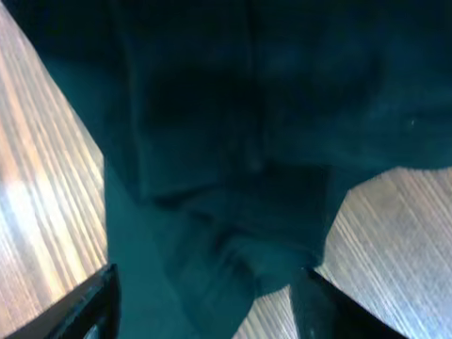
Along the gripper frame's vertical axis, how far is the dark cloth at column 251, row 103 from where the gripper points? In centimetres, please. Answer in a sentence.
For the arm to point straight at the dark cloth at column 251, row 103, its up/down shift in the tool frame is 3.5 centimetres up.
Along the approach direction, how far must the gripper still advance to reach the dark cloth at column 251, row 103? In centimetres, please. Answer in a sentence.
The approach depth from the fingertips to the dark cloth at column 251, row 103 is about 9.2 centimetres.
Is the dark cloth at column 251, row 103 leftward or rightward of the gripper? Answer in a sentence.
With respect to the fingers, the dark cloth at column 251, row 103 is located on the right.
